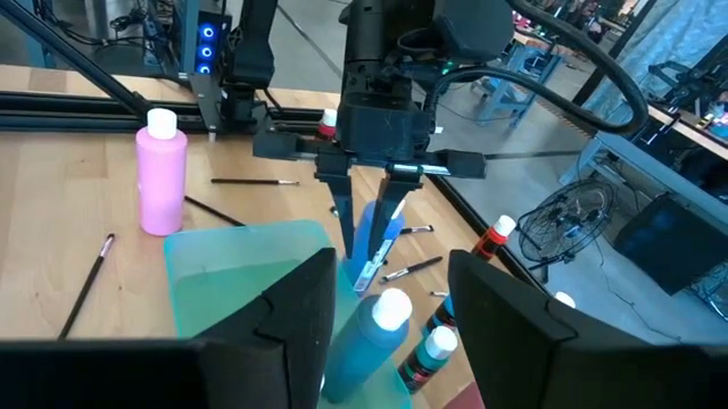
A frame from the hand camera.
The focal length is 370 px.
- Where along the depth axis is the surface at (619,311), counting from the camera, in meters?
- 2.08 m
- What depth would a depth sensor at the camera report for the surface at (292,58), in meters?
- 3.19 m
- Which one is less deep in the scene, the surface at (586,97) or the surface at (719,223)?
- The surface at (719,223)
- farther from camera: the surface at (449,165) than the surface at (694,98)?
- Nope
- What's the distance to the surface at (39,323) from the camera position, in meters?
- 0.35 m
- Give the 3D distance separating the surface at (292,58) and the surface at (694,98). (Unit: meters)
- 3.14 m
